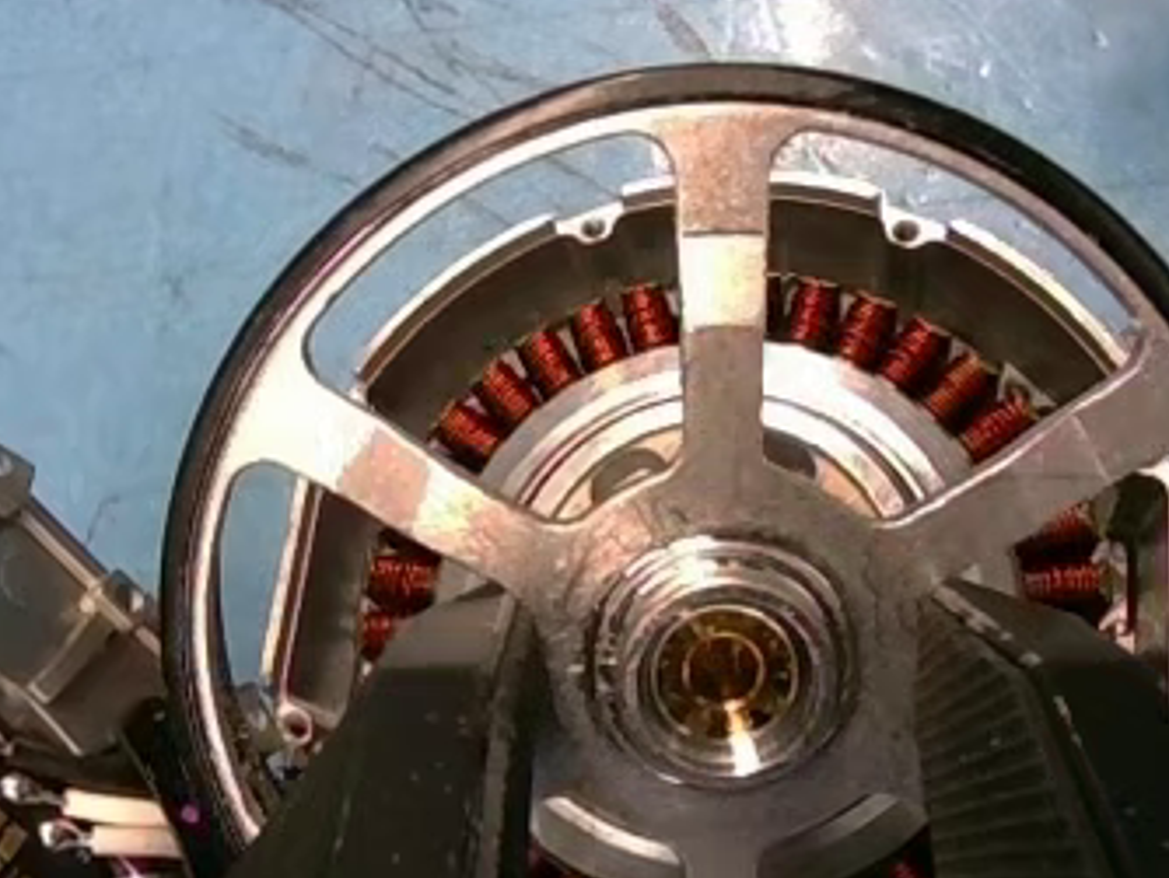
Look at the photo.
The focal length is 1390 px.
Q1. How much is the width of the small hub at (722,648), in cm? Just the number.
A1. 1.9

